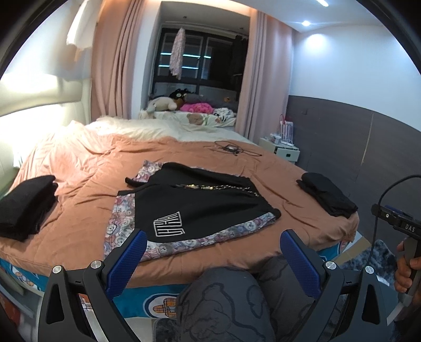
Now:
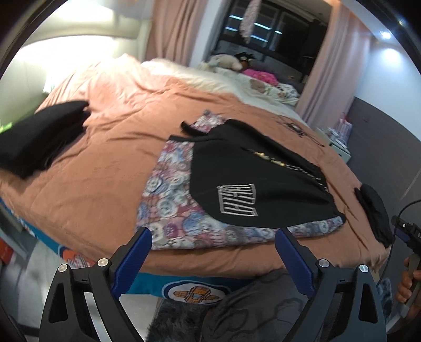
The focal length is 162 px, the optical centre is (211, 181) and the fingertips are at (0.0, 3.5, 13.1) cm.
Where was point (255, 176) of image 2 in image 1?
[185, 204]
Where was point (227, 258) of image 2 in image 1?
[164, 264]
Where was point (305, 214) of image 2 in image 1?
[232, 221]
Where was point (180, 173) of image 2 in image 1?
[128, 217]
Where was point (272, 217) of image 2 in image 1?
[199, 230]
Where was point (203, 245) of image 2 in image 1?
[145, 258]
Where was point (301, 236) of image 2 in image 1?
[226, 239]
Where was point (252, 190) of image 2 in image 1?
[179, 216]
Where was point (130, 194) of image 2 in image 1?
[97, 238]
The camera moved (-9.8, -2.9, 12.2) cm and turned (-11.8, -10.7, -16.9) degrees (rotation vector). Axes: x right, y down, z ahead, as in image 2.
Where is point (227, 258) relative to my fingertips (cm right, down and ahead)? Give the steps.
Match in image 1: (164, 264)
Lens distortion: too large to triangulate
Estimated depth: about 21.1 cm
Right of the camera: about 2.4 cm
Down from the camera: about 10.9 cm
Offset = (right, down, depth) - fingertips = (2.4, 10.9, 21.1) - (0.0, 3.5, 13.1) = (2.4, 7.4, 8.0) cm
Would the fingertips close on that exact spot? no
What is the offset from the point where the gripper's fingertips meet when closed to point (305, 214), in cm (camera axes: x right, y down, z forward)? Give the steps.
Match in image 1: (232, 221)
Lens distortion: too large to triangulate
Estimated depth: about 29.9 cm
Right of the camera: about 20.2 cm
Down from the camera: about 7.1 cm
Offset = (right, down, depth) - fingertips = (20.2, 7.1, 29.9) - (0.0, 3.5, 13.1) = (20.2, 3.6, 16.8) cm
Would the fingertips close on that exact spot? no
